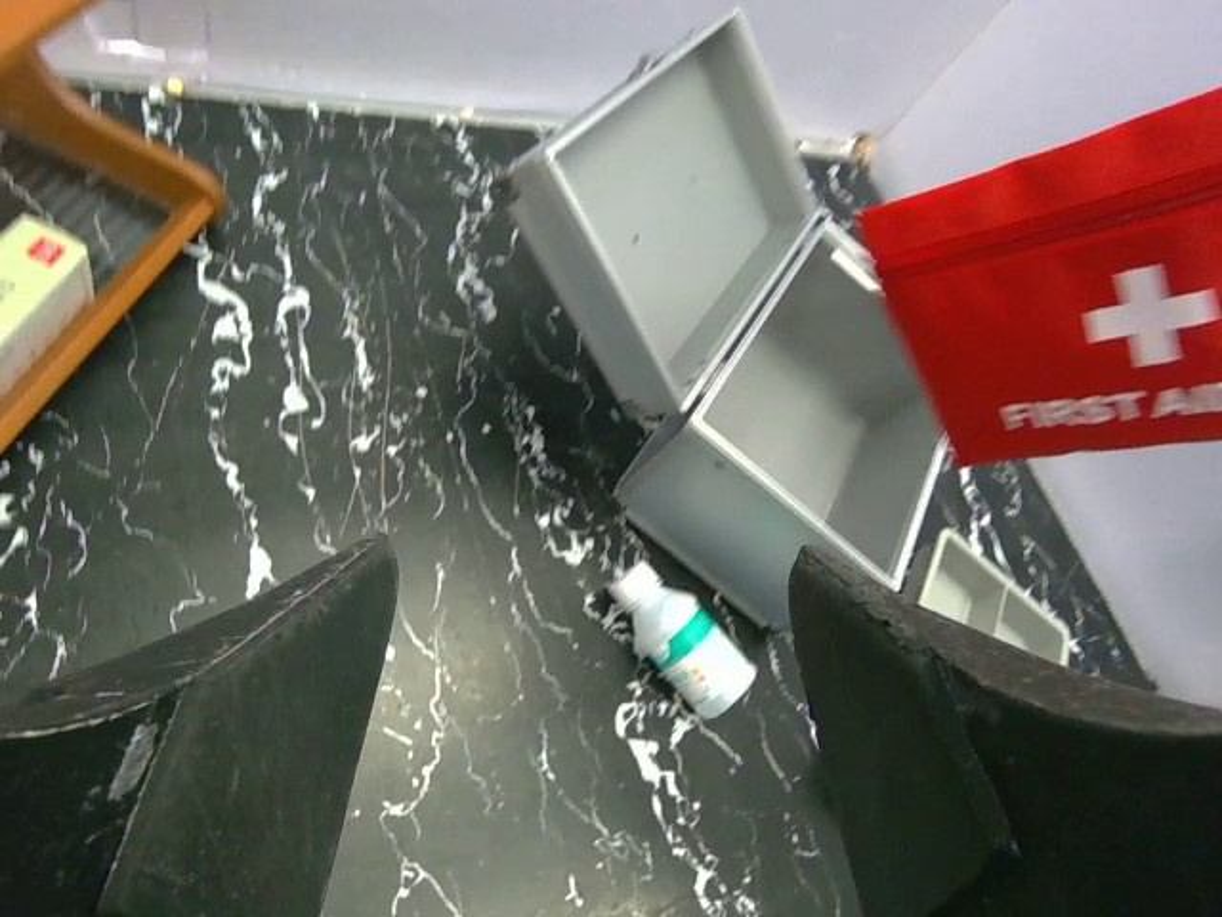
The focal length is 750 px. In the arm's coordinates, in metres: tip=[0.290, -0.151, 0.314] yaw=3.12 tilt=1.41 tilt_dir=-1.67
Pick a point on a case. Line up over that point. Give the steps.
Case: at (728, 310)
Spot straight below the gripper: (345, 761)
Error right in the picture ≈ 0.181 m
Error up in the picture ≈ 0.277 m
Picture right, in the arm's axes = (cos(yaw), sin(yaw)) = (cos(3.12), sin(3.12)) = (-1.000, 0.022)
Picture up, in the arm's axes = (-sin(yaw), cos(yaw)) = (-0.022, -1.000)
Move = error right * picture right + error up * picture up = 0.181 * (-1.000, 0.022) + 0.277 * (-0.022, -1.000) = (-0.187, -0.273) m
Goal = tip + move = (0.290, -0.151) + (-0.187, -0.273) = (0.103, -0.424) m
Length of the move = sqrt((-0.187)^2 + (-0.273)^2) = 0.331 m
Already lined up (within 0.02 m)? 0.331 >= 0.02, so no
